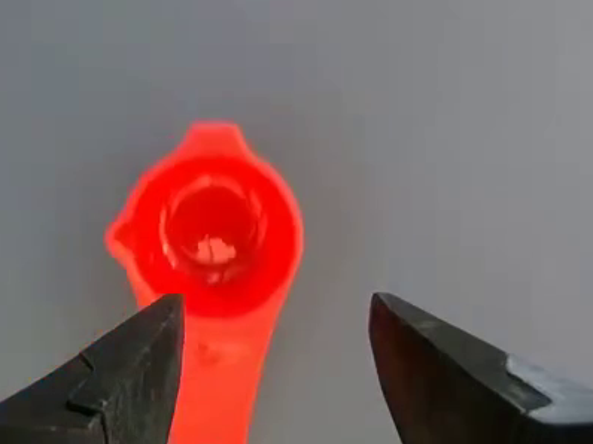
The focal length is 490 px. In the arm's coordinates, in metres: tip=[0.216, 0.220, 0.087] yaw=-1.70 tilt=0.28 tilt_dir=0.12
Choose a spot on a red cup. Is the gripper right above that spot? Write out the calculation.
Red cup: at (204, 233)
Going straight down, the gripper lands at: (288, 282)
Gap right in the image ≈ -0.030 m
Gap up in the image ≈ 0.015 m
Image right, in the arm's axes = (cos(yaw), sin(yaw)) = (cos(-1.70), sin(-1.70)) = (-0.129, -0.992)
Image up, in the arm's axes = (-sin(yaw), cos(yaw)) = (0.992, -0.129)
Move = gap right × image right + gap up × image up = -0.030 × (-0.129, -0.992) + 0.015 × (0.992, -0.129) = (0.019, 0.028) m
New position = tip + move = (0.216, 0.220) + (0.019, 0.028) = (0.235, 0.248) m
Distance to move = √(0.019² + 0.028²) = 0.034 m
Lined up (within 0.02 m)? 0.034 ≥ 0.02, so no
